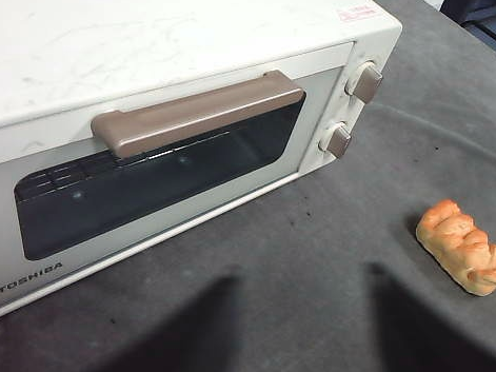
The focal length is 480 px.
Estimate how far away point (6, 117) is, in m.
0.224
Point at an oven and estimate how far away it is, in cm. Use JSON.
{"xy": [172, 69], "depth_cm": 28.3}
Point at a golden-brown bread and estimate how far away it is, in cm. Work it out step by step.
Location: (464, 246)
Opposite edges: (443, 270), (483, 230)
Span in pixels = sqrt((483 - 443)^2 + (270 - 230)^2) = 57 px
True span: about 6.0 cm
Distance from the camera = focal length * true span / span in pixels = 480 * 6.0 / 57 = 50.5 cm
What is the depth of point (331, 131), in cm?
47.5
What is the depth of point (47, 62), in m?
0.254
